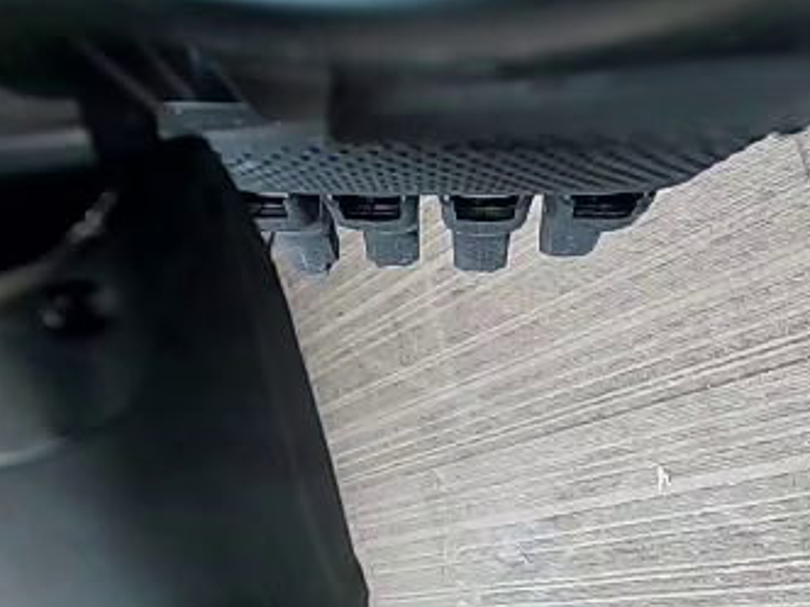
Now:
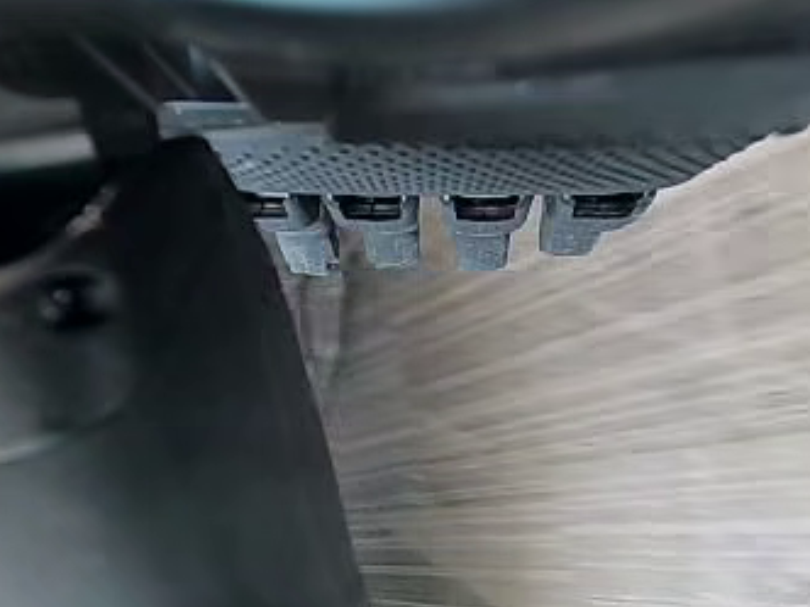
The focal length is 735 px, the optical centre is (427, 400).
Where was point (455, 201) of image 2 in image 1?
on the gripper
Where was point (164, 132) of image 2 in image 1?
on the gripper
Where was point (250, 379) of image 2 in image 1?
on the gripper
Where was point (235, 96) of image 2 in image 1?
on the gripper
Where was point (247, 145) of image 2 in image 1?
on the gripper
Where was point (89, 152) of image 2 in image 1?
on the gripper
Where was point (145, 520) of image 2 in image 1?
on the gripper
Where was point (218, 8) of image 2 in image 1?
on the gripper
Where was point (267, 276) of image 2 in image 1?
on the gripper
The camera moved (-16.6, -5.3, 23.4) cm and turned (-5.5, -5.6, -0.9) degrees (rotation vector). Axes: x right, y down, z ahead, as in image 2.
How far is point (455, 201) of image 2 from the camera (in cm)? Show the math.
In image 1: it moves with the camera, so can't triangulate
Depth ≈ 11.8 cm
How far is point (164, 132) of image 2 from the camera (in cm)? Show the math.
In image 1: it moves with the camera, so can't triangulate
Depth ≈ 6.1 cm
